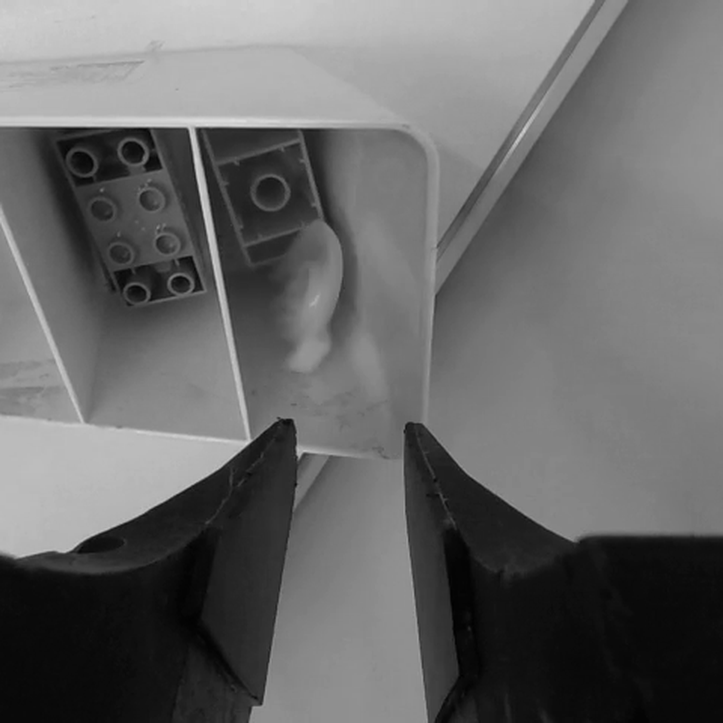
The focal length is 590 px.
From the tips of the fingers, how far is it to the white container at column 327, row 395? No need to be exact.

The white container at column 327, row 395 lies roughly 2 inches from the fingertips.

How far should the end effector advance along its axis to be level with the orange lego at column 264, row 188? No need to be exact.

The gripper's remaining advance to be level with the orange lego at column 264, row 188 is 4 inches.

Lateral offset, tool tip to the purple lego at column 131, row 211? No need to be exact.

Taken left-right from the claw, the purple lego at column 131, row 211 is located 3 inches left.

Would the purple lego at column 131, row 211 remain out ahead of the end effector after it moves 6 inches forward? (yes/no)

No

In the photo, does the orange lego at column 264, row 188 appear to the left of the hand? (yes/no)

Yes

